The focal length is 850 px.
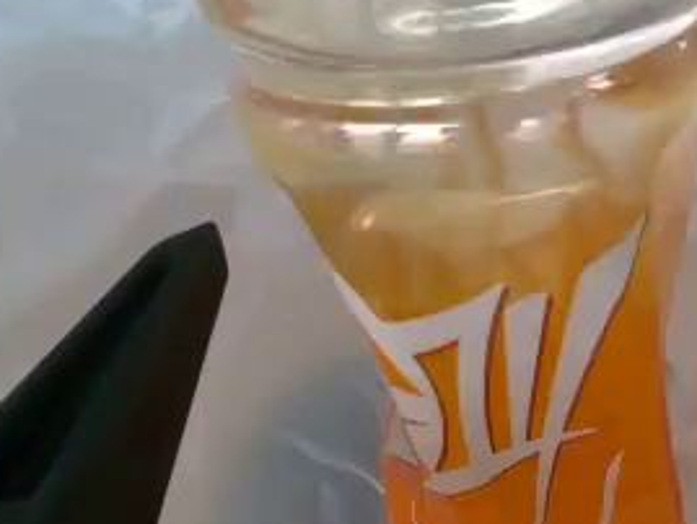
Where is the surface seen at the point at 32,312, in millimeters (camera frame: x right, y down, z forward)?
(-50, 8, 148)

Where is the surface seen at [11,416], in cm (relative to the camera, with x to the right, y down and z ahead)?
(-3.1, 1.5, 8.6)

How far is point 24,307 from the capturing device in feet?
0.478

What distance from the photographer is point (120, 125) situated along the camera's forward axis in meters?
0.135

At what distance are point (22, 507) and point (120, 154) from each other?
73mm

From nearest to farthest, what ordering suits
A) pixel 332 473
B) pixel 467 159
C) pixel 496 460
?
pixel 467 159, pixel 496 460, pixel 332 473

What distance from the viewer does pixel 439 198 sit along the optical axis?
0.274ft

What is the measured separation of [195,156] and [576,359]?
0.076 metres

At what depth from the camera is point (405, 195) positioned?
0.084m

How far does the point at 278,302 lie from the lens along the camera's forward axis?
0.604 ft

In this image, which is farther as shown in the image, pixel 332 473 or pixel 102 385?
pixel 332 473

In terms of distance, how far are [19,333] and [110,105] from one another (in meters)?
0.042

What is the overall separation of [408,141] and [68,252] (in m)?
0.082

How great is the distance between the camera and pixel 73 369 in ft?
0.303

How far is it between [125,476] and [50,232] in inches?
2.44

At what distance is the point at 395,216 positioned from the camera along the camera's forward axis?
0.086 metres

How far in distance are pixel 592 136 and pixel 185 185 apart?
0.086m

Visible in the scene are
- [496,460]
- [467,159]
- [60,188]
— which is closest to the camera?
[467,159]

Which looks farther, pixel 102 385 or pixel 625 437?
pixel 625 437

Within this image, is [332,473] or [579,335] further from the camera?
[332,473]

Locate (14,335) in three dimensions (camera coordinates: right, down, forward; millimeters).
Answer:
(-53, 12, 147)

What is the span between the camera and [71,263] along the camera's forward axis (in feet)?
0.487

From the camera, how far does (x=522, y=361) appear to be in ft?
0.321
